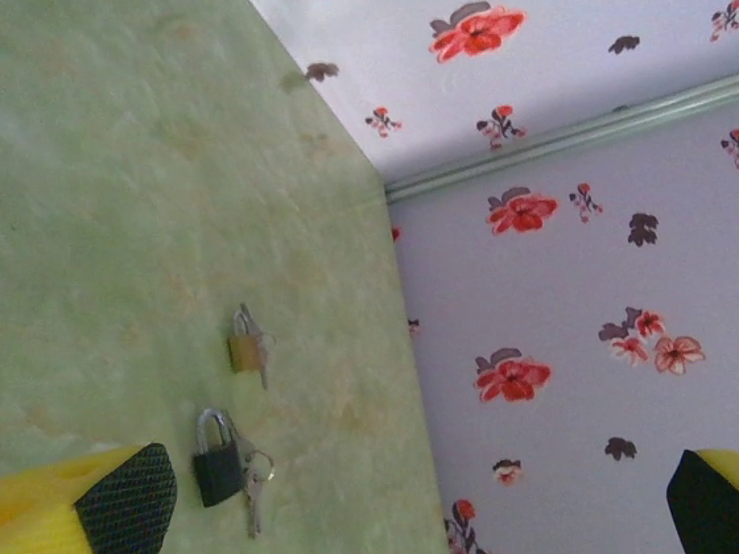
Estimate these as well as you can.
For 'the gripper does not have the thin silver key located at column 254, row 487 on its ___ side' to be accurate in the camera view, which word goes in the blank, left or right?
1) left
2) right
2) right
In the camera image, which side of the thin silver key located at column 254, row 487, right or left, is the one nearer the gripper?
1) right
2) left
1) right
